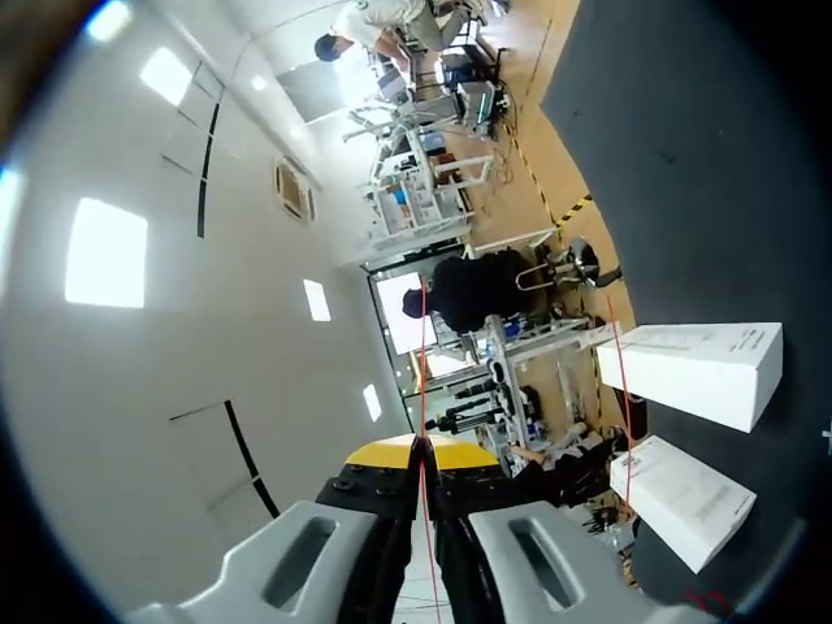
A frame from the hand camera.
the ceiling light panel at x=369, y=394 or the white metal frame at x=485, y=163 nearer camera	the white metal frame
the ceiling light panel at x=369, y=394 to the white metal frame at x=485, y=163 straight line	161.0 inches
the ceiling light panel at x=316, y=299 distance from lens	143.7 inches
